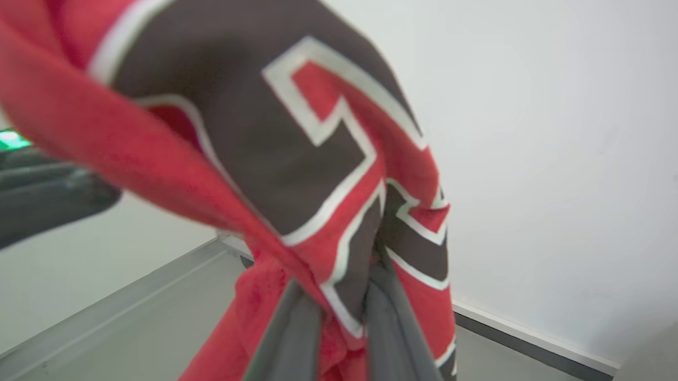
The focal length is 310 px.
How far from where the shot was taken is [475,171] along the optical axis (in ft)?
1.857

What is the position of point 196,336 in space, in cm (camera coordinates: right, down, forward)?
(-39.6, 40.3, 83.5)

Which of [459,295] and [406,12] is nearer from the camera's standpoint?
[406,12]

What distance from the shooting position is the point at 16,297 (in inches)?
29.91

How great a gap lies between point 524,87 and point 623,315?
41.9cm

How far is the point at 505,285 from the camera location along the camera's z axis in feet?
1.975

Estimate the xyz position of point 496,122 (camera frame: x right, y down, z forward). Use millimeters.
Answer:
(266, -116, 514)

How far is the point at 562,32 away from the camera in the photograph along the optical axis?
1.370 ft

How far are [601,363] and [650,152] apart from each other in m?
0.401

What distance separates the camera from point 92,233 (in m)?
0.861

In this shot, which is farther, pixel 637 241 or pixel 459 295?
pixel 459 295

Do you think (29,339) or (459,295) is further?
(29,339)

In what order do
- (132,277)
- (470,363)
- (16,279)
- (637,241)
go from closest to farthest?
(637,241)
(470,363)
(16,279)
(132,277)

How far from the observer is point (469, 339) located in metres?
0.704

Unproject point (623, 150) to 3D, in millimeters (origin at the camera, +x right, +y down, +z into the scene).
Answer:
(404, -58, 411)

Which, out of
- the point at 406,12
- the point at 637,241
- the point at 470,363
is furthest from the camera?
the point at 470,363

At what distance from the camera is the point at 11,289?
75.1 centimetres

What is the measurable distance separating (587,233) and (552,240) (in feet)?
0.180

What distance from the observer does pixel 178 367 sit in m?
0.746

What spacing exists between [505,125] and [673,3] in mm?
241

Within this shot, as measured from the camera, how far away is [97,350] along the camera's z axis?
0.844 meters

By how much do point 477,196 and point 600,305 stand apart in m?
0.281

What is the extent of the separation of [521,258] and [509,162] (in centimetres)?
19.0
